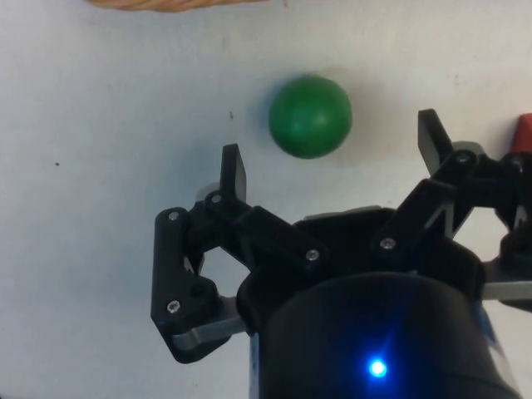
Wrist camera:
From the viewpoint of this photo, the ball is 250 millimetres away.
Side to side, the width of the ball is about 43 millimetres.
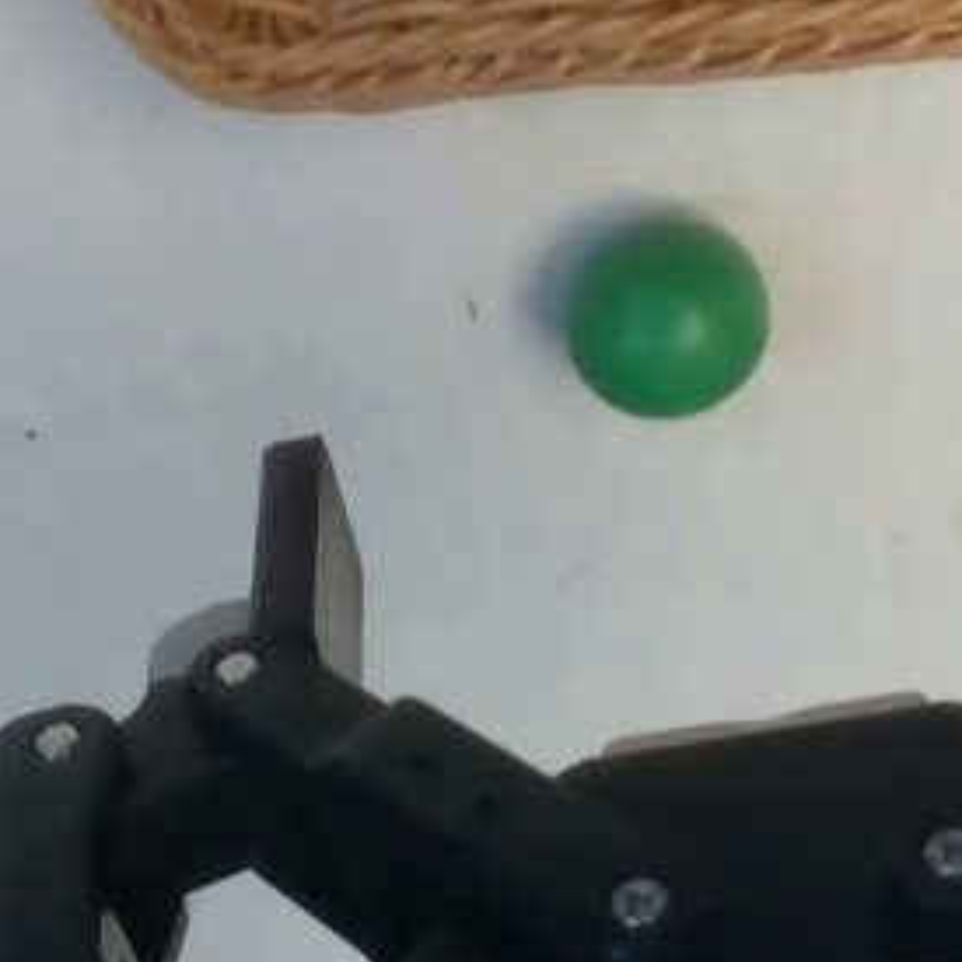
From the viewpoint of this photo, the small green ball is 444 millimetres away.
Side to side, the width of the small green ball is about 42 millimetres.
